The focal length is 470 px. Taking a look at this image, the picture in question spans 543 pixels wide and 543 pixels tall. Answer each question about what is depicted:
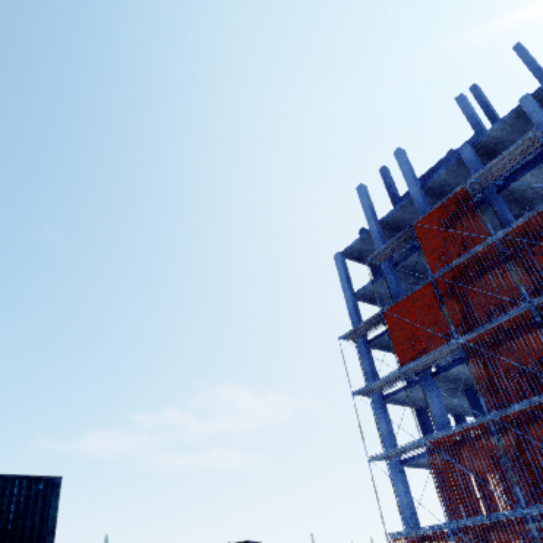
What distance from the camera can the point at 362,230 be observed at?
4298 cm

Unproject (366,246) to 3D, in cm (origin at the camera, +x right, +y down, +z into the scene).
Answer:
(718, -198, 3819)

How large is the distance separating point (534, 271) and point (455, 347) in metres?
5.44

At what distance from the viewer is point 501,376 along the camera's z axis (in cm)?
2377

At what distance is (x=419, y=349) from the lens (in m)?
27.8

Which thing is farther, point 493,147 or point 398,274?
point 398,274

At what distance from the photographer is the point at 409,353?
2831cm

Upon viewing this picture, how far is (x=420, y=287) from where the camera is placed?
2875cm

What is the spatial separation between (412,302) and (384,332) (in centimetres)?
483

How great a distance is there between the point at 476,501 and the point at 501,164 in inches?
700

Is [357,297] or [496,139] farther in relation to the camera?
[357,297]

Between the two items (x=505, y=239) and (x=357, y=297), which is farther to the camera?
(x=357, y=297)

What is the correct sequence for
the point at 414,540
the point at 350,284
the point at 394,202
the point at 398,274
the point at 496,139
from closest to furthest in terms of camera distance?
the point at 414,540, the point at 496,139, the point at 398,274, the point at 350,284, the point at 394,202

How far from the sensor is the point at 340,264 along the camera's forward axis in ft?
125

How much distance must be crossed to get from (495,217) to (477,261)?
2901mm

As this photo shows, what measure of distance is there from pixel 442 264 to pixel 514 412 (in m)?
8.37

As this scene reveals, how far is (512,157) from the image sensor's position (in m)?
27.0

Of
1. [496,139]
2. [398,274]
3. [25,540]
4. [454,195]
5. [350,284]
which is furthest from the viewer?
[350,284]

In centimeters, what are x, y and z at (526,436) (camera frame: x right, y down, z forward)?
(1090, 722, 2220)

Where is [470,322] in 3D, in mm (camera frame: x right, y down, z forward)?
(10853, 2849, 27925)

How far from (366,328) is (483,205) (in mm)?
10338

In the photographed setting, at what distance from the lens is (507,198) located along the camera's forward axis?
29275 millimetres

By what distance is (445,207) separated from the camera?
94.3ft
